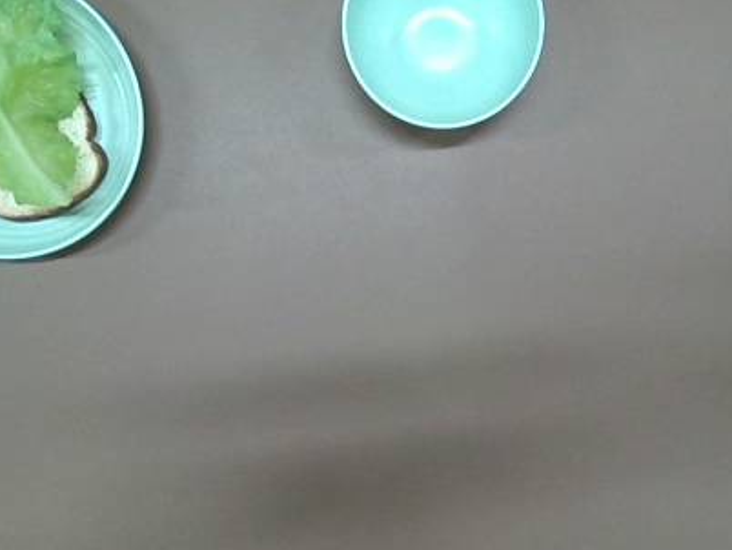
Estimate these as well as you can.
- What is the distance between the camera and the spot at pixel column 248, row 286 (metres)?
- around 0.54 metres
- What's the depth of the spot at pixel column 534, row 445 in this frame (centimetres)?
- around 55 centimetres
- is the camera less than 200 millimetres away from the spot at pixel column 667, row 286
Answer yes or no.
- no
